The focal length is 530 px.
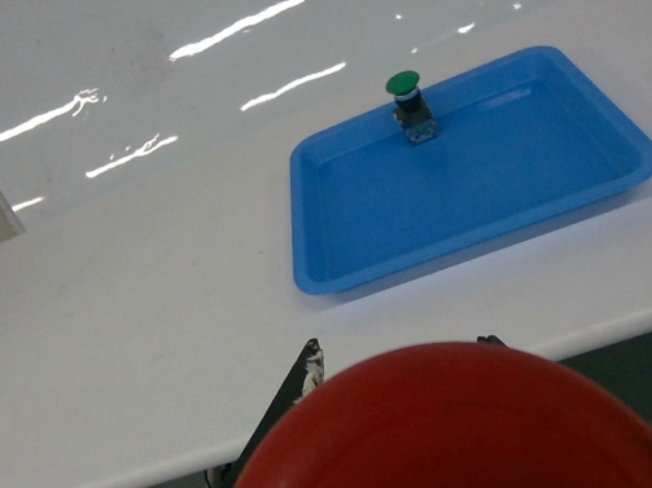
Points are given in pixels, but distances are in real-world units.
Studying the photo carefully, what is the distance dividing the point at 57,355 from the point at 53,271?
0.182 meters

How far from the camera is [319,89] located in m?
0.763

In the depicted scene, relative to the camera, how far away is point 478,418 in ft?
0.225

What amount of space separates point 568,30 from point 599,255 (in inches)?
14.37

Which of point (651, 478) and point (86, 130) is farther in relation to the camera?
point (86, 130)

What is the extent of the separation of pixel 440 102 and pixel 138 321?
0.424 metres

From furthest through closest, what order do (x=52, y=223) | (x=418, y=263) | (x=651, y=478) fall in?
(x=52, y=223) → (x=418, y=263) → (x=651, y=478)

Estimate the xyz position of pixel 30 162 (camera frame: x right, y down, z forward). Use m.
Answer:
(-0.465, -0.129, 0.846)

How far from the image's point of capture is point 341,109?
0.723 meters

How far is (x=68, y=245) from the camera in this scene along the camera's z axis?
2.586ft

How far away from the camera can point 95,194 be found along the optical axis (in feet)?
2.806

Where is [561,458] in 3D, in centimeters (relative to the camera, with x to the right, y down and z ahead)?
(3.0, 2.7, 6.3)

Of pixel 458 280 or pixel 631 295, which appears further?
pixel 458 280

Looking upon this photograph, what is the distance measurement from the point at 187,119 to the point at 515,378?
792 mm

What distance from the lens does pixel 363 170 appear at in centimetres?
59.8

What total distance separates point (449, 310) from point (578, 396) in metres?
0.361

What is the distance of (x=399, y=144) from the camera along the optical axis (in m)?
0.601

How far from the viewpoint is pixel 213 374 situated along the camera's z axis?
0.490 m

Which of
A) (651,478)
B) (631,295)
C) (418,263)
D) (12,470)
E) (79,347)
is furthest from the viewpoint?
(79,347)

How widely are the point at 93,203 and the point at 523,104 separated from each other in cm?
65.8

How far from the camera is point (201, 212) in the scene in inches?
27.29

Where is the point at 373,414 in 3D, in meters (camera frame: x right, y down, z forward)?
(0.007, 0.024, 0.072)

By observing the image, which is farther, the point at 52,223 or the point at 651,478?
the point at 52,223
